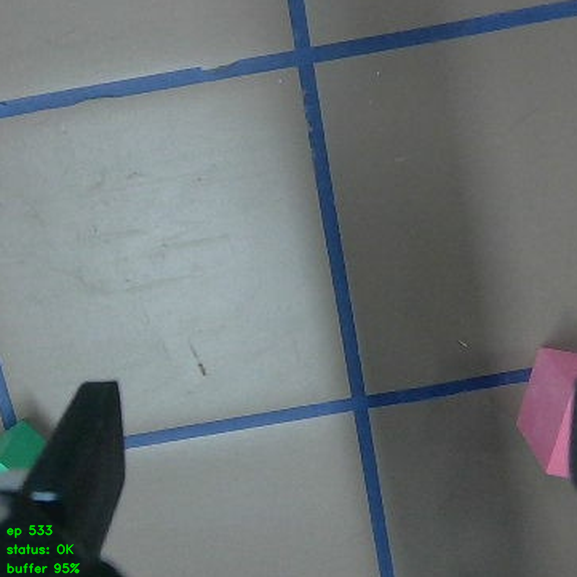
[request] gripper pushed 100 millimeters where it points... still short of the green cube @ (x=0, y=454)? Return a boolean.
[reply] true
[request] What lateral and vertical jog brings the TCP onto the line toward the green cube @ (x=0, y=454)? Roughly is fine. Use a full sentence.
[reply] To center the green cube @ (x=0, y=454) on the tool axis, the gripper moves 204 millimeters to the left and 180 millimeters down.
